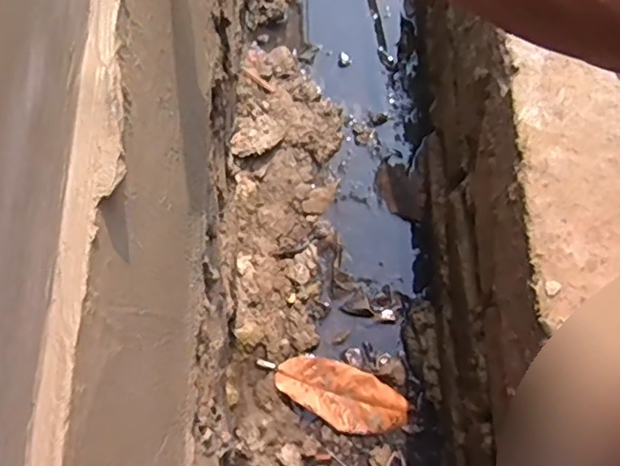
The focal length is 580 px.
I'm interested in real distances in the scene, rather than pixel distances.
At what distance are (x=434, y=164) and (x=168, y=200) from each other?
56.0 centimetres

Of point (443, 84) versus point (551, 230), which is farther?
point (443, 84)

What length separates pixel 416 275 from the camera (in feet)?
3.086

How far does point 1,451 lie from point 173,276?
22.0 centimetres

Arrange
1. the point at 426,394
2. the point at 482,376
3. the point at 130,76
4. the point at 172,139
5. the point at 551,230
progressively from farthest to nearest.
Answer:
the point at 426,394
the point at 482,376
the point at 551,230
the point at 172,139
the point at 130,76

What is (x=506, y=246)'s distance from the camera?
619mm

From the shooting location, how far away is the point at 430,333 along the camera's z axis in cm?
88.8

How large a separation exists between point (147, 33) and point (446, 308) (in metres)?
0.575

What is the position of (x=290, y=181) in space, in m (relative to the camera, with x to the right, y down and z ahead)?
(-0.032, -0.088, 0.982)

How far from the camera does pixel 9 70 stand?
27.1 cm

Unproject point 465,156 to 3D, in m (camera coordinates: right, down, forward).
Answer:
(0.209, -0.103, 0.774)

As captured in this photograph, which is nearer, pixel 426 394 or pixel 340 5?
pixel 426 394

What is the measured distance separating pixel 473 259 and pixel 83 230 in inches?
20.93

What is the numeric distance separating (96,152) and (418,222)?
689 mm

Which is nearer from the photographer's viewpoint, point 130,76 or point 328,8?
point 130,76

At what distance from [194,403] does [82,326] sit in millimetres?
238

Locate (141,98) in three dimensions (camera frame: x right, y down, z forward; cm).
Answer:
(-11.5, -9.1, 39.4)

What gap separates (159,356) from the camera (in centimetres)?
43.7

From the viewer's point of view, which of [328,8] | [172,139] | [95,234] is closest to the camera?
[95,234]

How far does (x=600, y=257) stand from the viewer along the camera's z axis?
0.571 meters

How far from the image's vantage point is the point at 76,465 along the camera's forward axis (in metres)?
0.298

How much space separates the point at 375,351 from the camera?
0.905 m

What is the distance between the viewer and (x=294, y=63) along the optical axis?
104.6 cm
